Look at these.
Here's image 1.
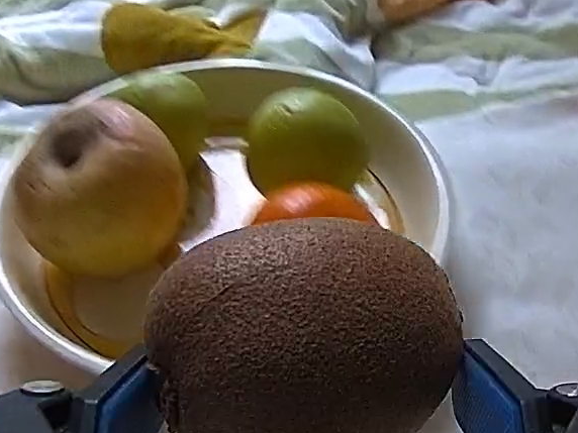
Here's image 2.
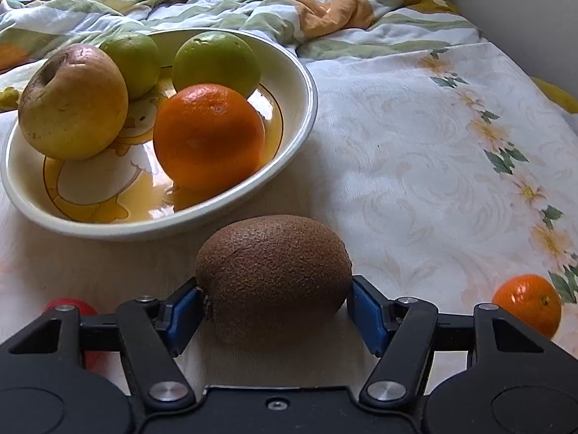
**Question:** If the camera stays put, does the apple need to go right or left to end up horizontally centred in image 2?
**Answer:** Right

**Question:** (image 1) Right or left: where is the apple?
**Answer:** Left

